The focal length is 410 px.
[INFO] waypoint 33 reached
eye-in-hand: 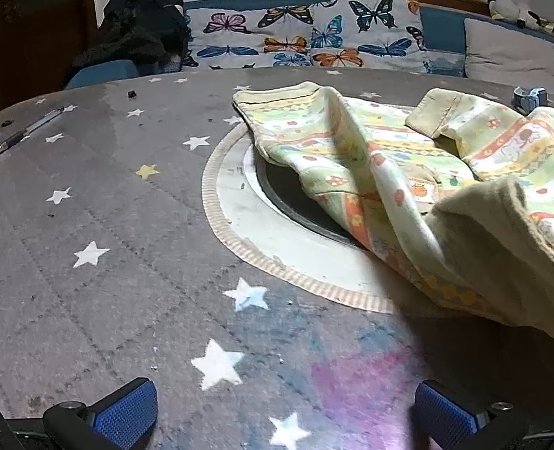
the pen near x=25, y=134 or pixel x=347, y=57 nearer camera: the pen near x=25, y=134
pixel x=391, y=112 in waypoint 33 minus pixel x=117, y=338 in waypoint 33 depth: 23.8 cm
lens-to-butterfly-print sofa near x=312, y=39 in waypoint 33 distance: 176.7 cm
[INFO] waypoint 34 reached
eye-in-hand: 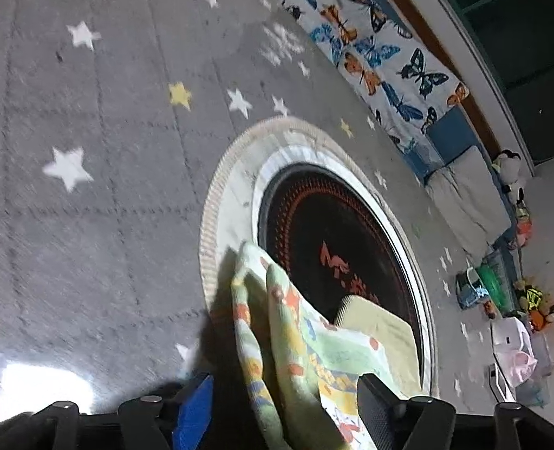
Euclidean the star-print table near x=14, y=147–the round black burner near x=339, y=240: 25.9 cm
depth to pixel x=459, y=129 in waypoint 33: 33.2 cm
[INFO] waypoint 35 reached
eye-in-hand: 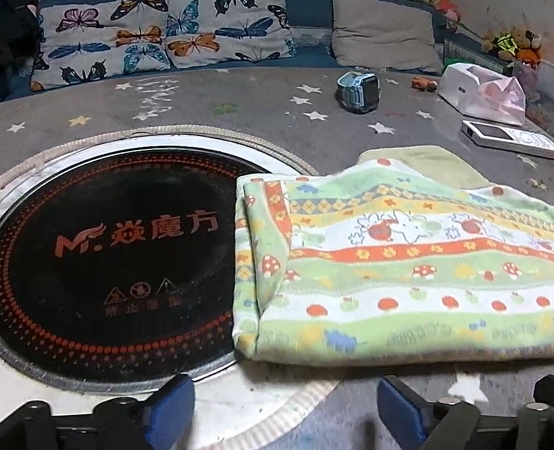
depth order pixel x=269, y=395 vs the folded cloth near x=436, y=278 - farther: the folded cloth near x=436, y=278
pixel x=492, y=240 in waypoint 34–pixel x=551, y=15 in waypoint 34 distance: 174.5 cm
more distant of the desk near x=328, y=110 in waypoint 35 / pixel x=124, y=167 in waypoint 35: the desk near x=328, y=110 in waypoint 35
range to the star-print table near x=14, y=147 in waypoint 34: 14.6 cm
